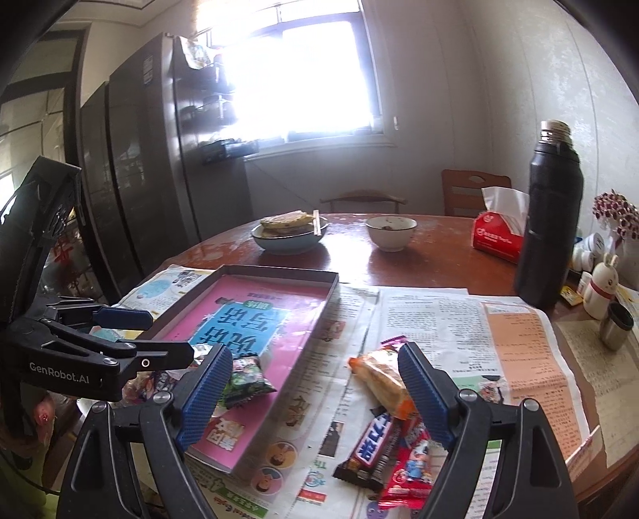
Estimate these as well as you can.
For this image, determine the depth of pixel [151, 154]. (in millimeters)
About 796mm.
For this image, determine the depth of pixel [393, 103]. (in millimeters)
About 1049mm.
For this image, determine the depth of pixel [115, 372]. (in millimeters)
About 73mm.
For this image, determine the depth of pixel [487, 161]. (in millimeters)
About 1068mm.
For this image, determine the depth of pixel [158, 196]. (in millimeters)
About 885mm.
